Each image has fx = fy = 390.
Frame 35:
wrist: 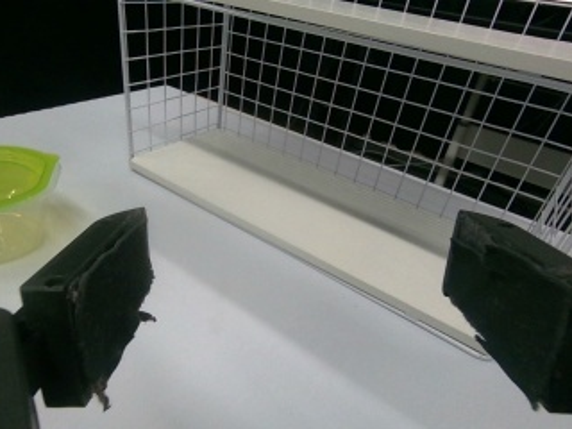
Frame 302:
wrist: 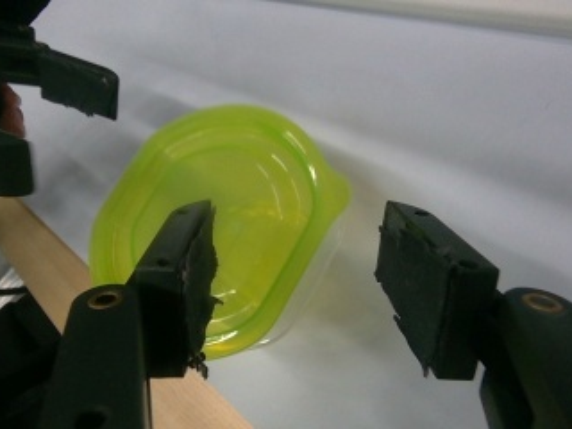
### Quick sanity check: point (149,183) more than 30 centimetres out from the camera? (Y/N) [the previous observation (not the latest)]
Y

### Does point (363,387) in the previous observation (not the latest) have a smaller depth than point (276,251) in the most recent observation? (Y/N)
N

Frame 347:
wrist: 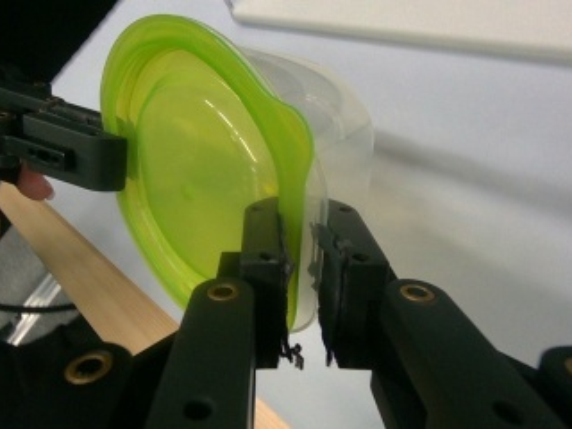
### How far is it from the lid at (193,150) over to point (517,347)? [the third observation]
about 15.6 centimetres

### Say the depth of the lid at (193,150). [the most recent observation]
about 13.7 centimetres

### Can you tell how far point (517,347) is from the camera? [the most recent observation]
about 17.0 centimetres

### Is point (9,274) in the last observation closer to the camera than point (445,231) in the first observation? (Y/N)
N

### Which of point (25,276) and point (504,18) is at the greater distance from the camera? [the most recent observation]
point (25,276)

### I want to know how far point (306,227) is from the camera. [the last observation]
about 10.1 centimetres

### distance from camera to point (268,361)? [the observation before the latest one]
about 18.2 centimetres

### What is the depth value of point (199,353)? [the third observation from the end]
about 25.5 centimetres

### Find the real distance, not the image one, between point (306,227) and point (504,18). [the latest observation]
about 20.3 centimetres

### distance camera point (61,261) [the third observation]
about 31.7 centimetres

